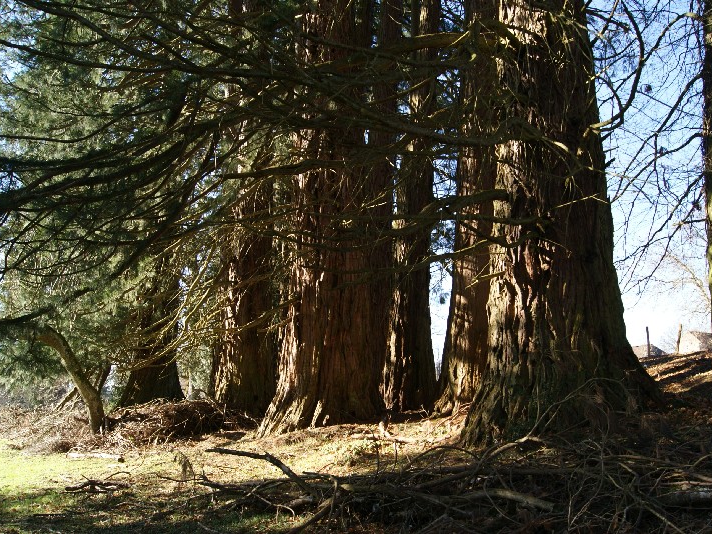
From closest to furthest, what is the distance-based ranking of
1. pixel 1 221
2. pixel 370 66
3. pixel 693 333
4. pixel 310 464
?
pixel 1 221 → pixel 370 66 → pixel 310 464 → pixel 693 333

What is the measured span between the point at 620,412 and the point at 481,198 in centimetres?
222

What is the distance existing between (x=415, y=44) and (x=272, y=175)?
183cm

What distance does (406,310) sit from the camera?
10372mm

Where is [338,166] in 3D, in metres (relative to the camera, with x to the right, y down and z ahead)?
(-0.16, -0.92, 6.70)

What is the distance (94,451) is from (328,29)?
6.73 metres

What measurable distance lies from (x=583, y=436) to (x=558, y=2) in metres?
3.97

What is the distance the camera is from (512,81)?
707 cm

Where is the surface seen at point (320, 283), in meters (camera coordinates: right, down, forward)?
(-0.47, 0.22, 9.71)

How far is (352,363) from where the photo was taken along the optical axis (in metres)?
9.75

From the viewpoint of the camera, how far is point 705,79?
33.2ft

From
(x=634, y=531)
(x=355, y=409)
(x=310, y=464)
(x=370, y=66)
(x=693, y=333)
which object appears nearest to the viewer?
(x=634, y=531)

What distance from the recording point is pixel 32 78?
10710mm

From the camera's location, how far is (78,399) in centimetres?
1367

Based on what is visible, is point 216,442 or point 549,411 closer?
point 549,411

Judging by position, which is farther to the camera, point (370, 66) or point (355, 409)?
point (355, 409)

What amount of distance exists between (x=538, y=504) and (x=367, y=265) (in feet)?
19.1

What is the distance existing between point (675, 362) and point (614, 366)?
27.4 ft

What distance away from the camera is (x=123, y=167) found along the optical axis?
552cm

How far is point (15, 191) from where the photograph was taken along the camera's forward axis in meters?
5.00

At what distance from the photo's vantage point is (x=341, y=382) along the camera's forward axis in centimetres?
969

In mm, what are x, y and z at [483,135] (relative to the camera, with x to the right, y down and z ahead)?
(1129, -1164, 6469)

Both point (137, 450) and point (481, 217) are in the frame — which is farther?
point (137, 450)
